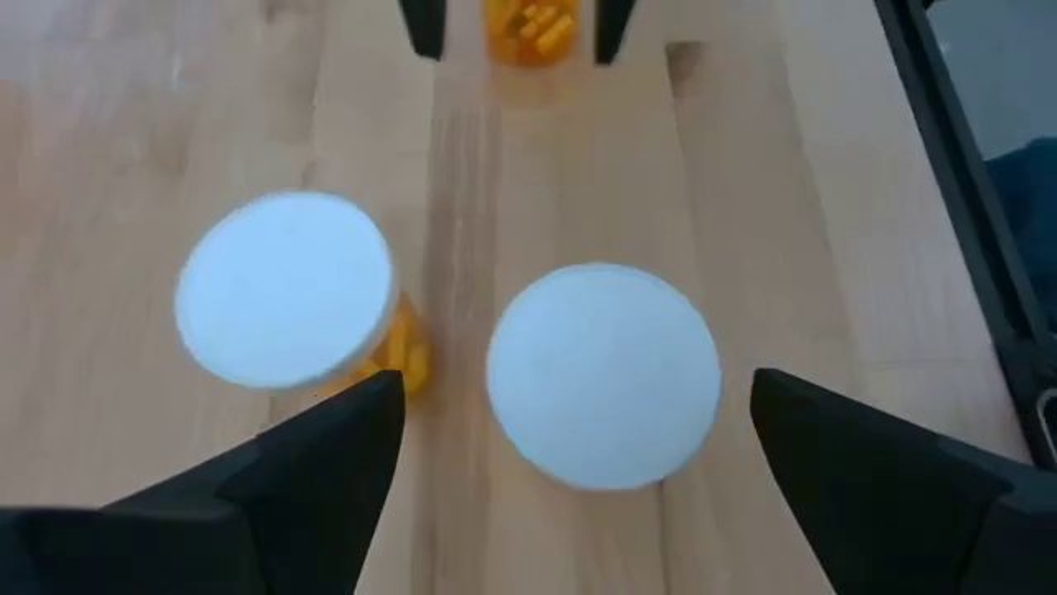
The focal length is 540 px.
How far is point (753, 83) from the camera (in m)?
0.20
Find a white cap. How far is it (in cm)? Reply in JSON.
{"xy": [603, 362], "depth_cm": 9.9}
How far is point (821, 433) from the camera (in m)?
0.09
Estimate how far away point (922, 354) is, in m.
0.16
